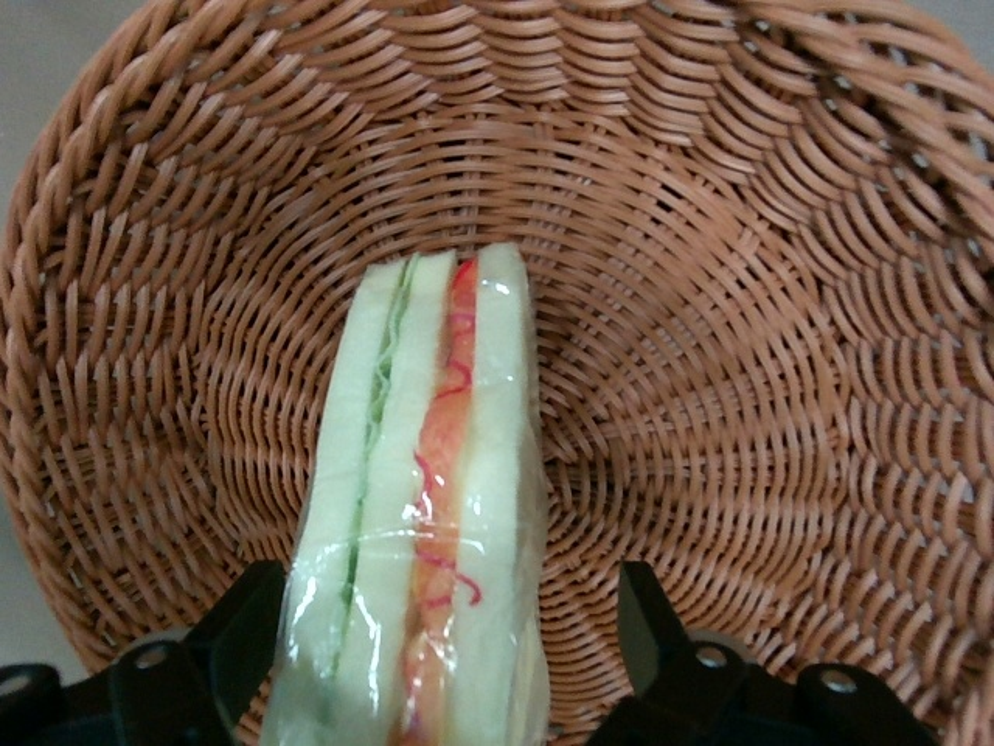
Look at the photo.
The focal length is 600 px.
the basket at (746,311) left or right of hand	right
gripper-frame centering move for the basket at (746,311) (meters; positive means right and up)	[0.083, 0.070]
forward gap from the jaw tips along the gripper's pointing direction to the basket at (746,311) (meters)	0.020
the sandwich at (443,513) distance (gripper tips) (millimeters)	42
